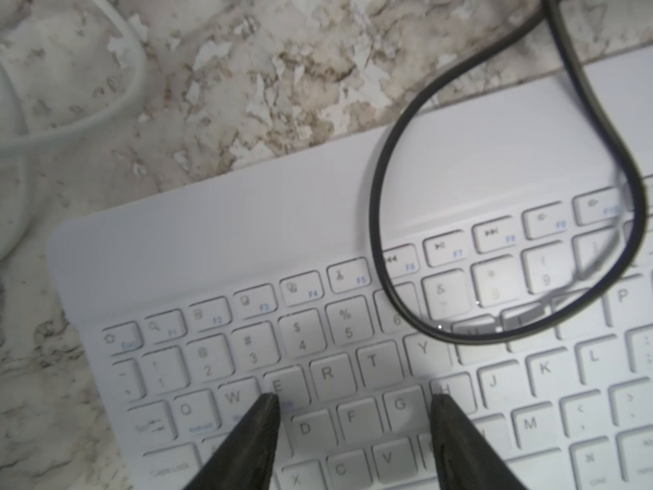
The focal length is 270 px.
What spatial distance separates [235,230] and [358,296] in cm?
5.0

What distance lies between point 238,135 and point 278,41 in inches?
1.29

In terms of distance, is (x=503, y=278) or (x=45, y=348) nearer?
(x=503, y=278)

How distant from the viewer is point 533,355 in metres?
0.090

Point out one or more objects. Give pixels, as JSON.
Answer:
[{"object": "black cable", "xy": [387, 263]}]

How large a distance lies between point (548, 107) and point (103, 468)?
211 millimetres

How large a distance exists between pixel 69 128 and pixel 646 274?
0.684ft

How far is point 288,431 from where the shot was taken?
0.103 m

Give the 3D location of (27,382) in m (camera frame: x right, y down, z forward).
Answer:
(-0.117, 0.051, 0.119)

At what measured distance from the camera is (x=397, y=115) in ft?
0.309

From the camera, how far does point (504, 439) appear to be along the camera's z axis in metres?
0.093

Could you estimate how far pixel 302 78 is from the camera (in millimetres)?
97

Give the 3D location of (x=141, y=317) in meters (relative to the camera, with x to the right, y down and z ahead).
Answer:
(-0.069, 0.026, 0.111)

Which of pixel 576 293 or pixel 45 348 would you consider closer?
pixel 576 293

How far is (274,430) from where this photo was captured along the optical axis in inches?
3.60

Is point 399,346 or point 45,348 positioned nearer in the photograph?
point 399,346

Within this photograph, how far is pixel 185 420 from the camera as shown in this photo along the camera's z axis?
109 millimetres

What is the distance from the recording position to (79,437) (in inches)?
4.67
